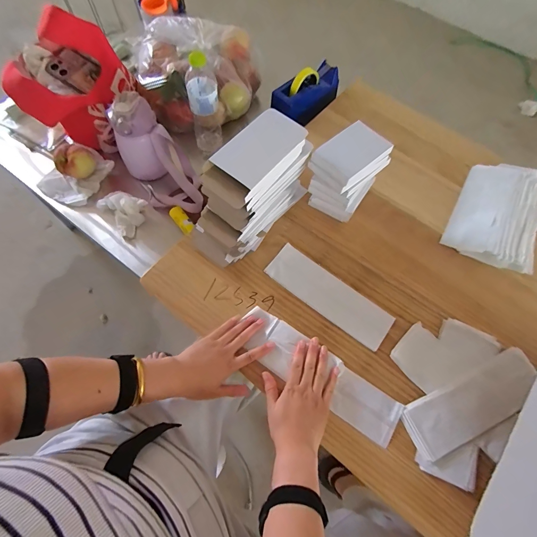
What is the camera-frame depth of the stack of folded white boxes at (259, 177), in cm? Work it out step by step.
Opposite edges: (301, 125), (195, 245)
True size across the view ≈ 29.0 cm
Size in the image = √((301 - 195)² + (245 - 125)²) = 160 px
Focal length ≈ 310 px
Depth = focal length · true size / size in the image = 310 · 29.0 / 160 = 56.2 cm
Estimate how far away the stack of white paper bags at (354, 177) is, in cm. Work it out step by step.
Opposite edges: (371, 128), (314, 208)
True size across the view ≈ 19.2 cm
Size in the image = √((371 - 314)² + (208 - 128)²) = 98 px
Depth = focal length · true size / size in the image = 310 · 19.2 / 98 = 60.7 cm
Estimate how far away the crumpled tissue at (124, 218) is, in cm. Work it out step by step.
Opposite edges: (100, 199), (133, 239)
True size across the view ≈ 11.6 cm
Size in the image = √((133 - 100)² + (239 - 199)²) = 52 px
Depth = focal length · true size / size in the image = 310 · 11.6 / 52 = 69.2 cm
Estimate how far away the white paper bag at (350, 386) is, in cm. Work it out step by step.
Opposite edges: (243, 315), (398, 420)
True size across the view ≈ 31.6 cm
Size in the image = √((398 - 243)² + (420 - 315)²) = 187 px
Depth = focal length · true size / size in the image = 310 · 31.6 / 187 = 52.4 cm
